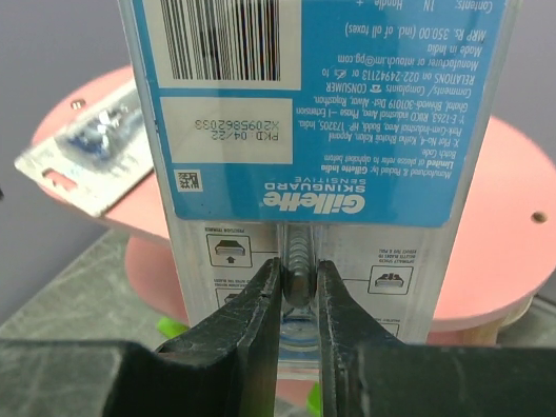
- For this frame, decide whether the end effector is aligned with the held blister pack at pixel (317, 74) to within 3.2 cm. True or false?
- false
